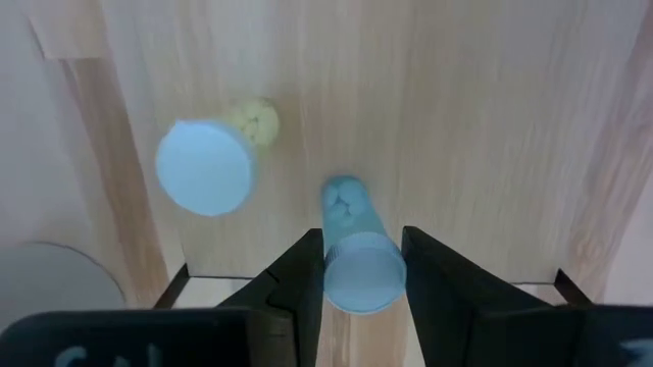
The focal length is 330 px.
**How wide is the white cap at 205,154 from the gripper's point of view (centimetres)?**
2.6 centimetres

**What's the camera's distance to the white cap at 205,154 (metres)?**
0.085 metres

